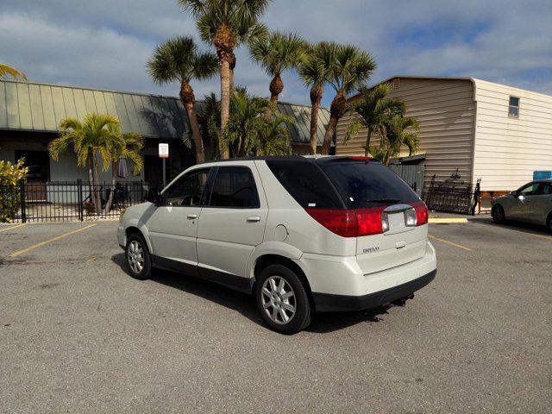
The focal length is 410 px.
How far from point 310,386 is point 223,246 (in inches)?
75.9

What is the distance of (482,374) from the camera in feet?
11.0

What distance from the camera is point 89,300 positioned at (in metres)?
5.20

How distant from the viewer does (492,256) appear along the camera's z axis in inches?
316

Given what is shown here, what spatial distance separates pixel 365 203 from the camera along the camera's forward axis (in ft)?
12.4

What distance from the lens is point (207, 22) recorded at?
14.8 meters

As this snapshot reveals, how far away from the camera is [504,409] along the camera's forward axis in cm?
288

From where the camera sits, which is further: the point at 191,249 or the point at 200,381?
the point at 191,249

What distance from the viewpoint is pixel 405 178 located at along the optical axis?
1673 cm

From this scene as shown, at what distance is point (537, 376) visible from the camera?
3324mm

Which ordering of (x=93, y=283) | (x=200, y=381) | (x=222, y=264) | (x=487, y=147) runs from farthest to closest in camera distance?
(x=487, y=147)
(x=93, y=283)
(x=222, y=264)
(x=200, y=381)

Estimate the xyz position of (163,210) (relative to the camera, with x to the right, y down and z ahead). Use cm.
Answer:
(-153, 5, 556)

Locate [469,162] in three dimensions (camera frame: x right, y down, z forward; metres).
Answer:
(7.33, -1.68, 15.46)

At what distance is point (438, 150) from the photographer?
16.6m

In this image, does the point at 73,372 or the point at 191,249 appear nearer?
the point at 73,372

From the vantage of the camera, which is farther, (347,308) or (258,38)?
(258,38)

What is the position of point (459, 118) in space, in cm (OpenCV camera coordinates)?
(701, -338, 1561)

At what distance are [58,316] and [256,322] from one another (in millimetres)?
2282

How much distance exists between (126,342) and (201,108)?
16.9 metres

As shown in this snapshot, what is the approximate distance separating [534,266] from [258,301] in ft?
18.1

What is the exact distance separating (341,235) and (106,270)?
464 cm

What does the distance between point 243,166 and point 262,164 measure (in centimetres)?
30

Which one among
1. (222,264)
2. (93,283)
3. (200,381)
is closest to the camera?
(200,381)
